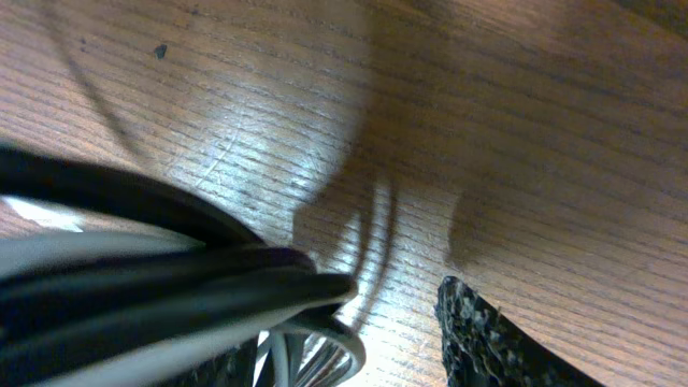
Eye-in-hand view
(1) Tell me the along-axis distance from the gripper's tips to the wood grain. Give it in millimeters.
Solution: approx. 23 mm
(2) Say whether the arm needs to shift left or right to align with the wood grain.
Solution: right
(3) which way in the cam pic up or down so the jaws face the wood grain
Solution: up
